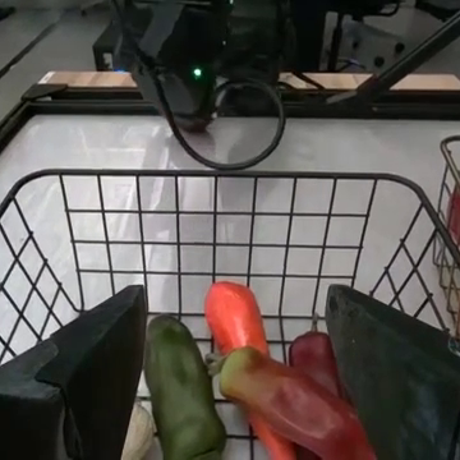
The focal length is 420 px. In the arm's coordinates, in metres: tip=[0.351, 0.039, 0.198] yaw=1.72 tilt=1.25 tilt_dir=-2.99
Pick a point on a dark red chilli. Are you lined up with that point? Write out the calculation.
Dark red chilli: pixel (314, 358)
Going straight down, the gripper lands: below the image
Offset right in the image: about 0.067 m
Offset up in the image: about 0.094 m
Image right, in the arm's axes = (cos(yaw), sin(yaw)) = (cos(1.72), sin(1.72)) = (-0.149, 0.989)
Image up, in the arm's axes = (-sin(yaw), cos(yaw)) = (-0.989, -0.149)
Move = offset right * image right + offset up * image up = 0.067 * (-0.149, 0.989) + 0.094 * (-0.989, -0.149) = (-0.103, 0.052) m
Goal = tip + move = (0.351, 0.039) + (-0.103, 0.052) = (0.248, 0.091) m
Length of the move = sqrt((-0.103)^2 + 0.052^2) = 0.115 m
Lined up (within 0.02 m)? 0.115 >= 0.02, so no
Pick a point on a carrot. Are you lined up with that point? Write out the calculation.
Carrot: pixel (231, 318)
Going straight down, the gripper lands: below the image
Offset right in the image: about 0.012 m
Offset up in the image: about 0.127 m
Image right, in the arm's axes = (cos(yaw), sin(yaw)) = (cos(1.72), sin(1.72)) = (-0.149, 0.989)
Image up, in the arm's axes = (-sin(yaw), cos(yaw)) = (-0.989, -0.149)
Move = offset right * image right + offset up * image up = 0.012 * (-0.149, 0.989) + 0.127 * (-0.989, -0.149) = (-0.127, -0.007) m
Goal = tip + move = (0.351, 0.039) + (-0.127, -0.007) = (0.224, 0.032) m
Length of the move = sqrt((-0.127)^2 + (-0.007)^2) = 0.127 m
Lined up (within 0.02 m)? 0.127 >= 0.02, so no
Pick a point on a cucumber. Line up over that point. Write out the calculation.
Cucumber: pixel (178, 391)
Going straight down, the gripper lands: below the image
Offset right in the image: about -0.026 m
Offset up in the image: about 0.072 m
Image right, in the arm's axes = (cos(yaw), sin(yaw)) = (cos(1.72), sin(1.72)) = (-0.149, 0.989)
Image up, in the arm's axes = (-sin(yaw), cos(yaw)) = (-0.989, -0.149)
Move = offset right * image right + offset up * image up = -0.026 * (-0.149, 0.989) + 0.072 * (-0.989, -0.149) = (-0.067, -0.036) m
Goal = tip + move = (0.351, 0.039) + (-0.067, -0.036) = (0.284, 0.003) m
Length of the move = sqrt((-0.067)^2 + (-0.036)^2) = 0.076 m
Already lined up (within 0.02 m)? 0.076 >= 0.02, so no
